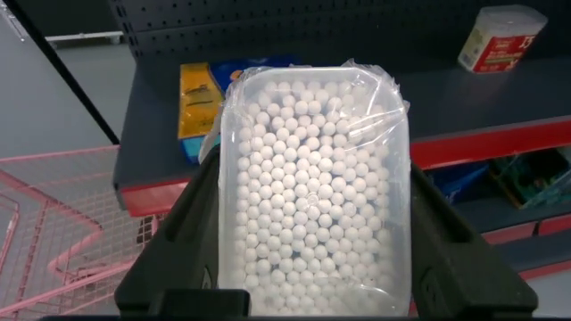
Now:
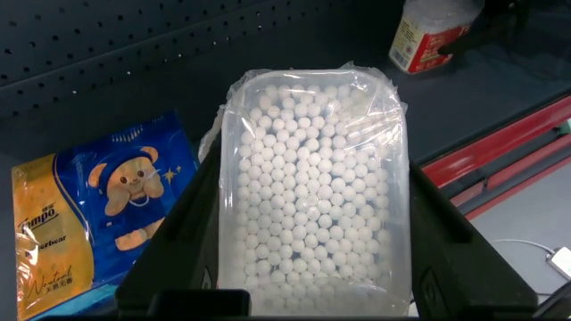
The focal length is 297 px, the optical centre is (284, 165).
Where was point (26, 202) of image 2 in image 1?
[188, 83]
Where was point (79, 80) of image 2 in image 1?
[220, 37]
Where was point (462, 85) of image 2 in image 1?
[521, 86]
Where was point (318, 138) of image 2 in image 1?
moved
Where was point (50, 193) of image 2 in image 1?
[204, 81]
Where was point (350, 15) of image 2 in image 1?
[428, 32]
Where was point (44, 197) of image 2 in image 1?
[200, 82]
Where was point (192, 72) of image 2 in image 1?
[298, 48]
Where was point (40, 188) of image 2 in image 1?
[198, 78]
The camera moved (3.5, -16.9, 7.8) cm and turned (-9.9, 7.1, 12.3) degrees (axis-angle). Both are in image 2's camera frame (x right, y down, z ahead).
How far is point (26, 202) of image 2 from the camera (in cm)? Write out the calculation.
Same point in image 1: (188, 83)
Lens distortion: small
Without the rotation = (188, 83) rotated by (9.9, -7.1, -12.3) degrees = (115, 48)
Shift in y = 48 - 202 = -154 px
Pixels from centre = 48 - 165 = -117 px
Depth = (focal length * move down - pixels from centre * move ahead) / shift = (297 * (-16.9) - (-117) * 7.8) / (-154) = (-5019.3 - (-912.6)) / (-154) = -4106.7 / (-154) = 26.7 cm
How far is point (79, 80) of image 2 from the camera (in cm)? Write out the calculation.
Same point in image 1: (220, 37)
Lens distortion: small
Without the rotation = (220, 37) rotated by (9.9, -7.1, -12.3) degrees = (136, -13)
Shift in y = -13 - 80 = -93 px
Pixels from centre = -13 - 165 = -178 px
Depth = (focal length * move down - pixels from centre * move ahead) / shift = (297 * (-16.9) - (-178) * 7.8) / (-93) = (-5019.3 - (-1388.4)) / (-93) = -3630.9 / (-93) = 39.0 cm
